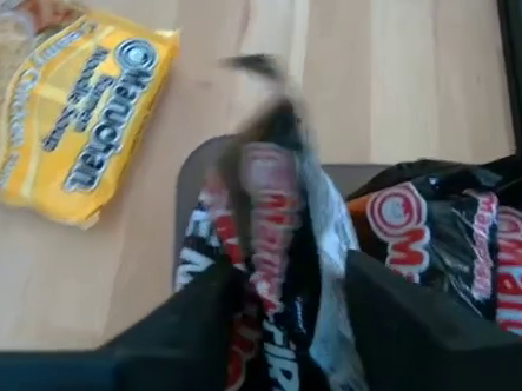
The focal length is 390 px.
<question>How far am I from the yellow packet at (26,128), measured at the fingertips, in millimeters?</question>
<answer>Looks like 167 millimeters.</answer>
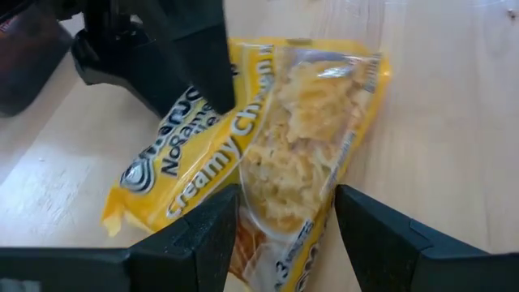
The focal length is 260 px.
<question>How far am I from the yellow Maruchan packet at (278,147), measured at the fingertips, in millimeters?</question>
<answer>Looks like 20 millimeters.</answer>
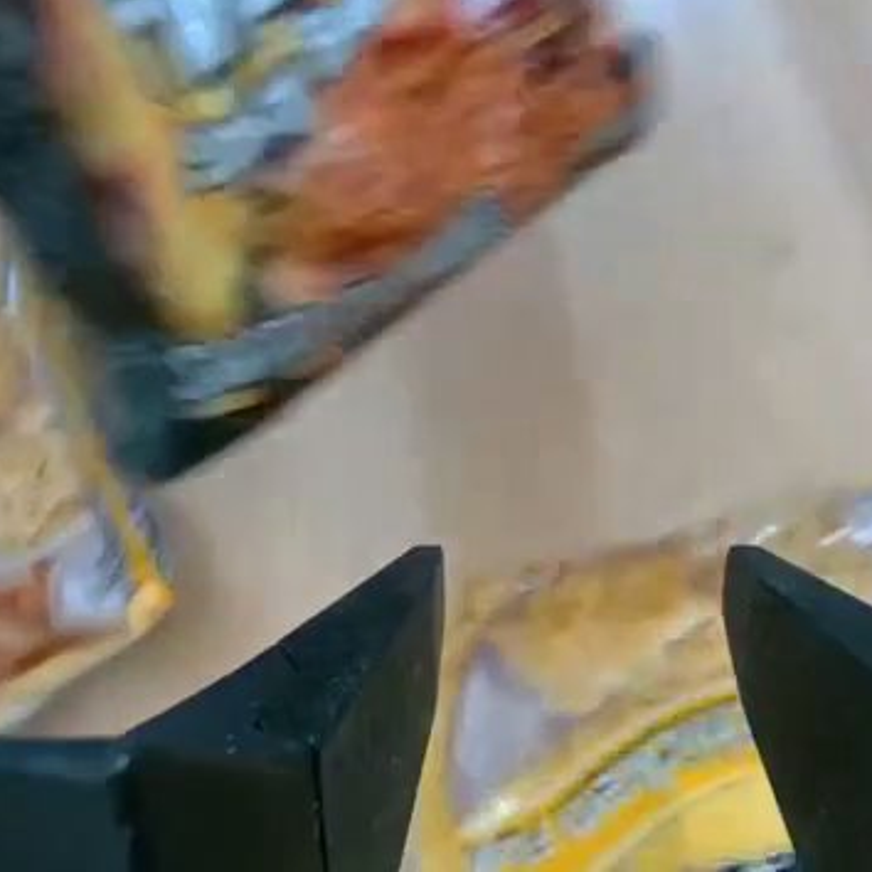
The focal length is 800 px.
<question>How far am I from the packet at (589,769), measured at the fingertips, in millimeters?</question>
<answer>Looks like 82 millimeters.</answer>
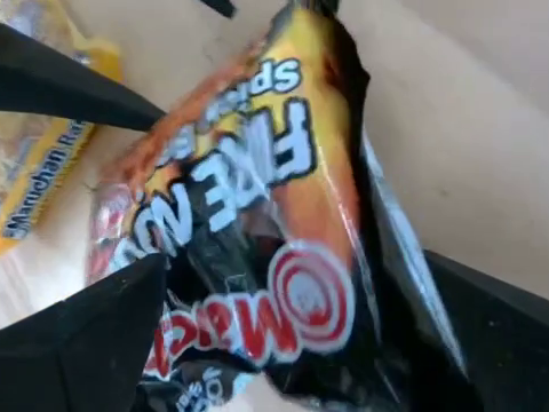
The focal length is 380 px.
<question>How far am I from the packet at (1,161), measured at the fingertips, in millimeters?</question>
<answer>Looks like 154 millimeters.</answer>
